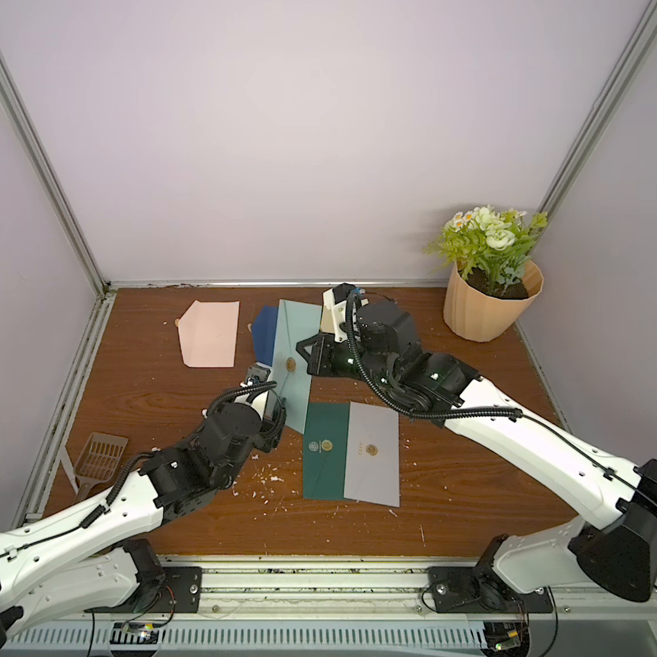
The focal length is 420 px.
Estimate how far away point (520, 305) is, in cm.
97.6
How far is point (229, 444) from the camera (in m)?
0.547
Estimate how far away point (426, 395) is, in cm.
51.1
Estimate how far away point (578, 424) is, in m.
1.011
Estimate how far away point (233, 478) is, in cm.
58.8
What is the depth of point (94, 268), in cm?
119.9
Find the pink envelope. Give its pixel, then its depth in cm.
(208, 330), 112.9 cm
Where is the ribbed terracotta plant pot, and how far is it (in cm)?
(474, 315), 100.9 cm
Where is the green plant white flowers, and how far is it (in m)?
(491, 243), 0.899 m
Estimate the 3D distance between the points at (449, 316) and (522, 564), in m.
0.633
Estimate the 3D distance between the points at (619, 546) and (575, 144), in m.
0.868
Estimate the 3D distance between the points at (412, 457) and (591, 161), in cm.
75.6
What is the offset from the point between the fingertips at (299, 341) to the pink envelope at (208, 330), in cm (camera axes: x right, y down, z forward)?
-22.3, -1.0, 39.9
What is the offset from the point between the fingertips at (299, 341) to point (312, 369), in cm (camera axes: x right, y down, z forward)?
1.5, 3.8, -9.3
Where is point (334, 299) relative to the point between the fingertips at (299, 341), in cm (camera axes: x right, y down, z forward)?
5.1, -6.9, -6.0
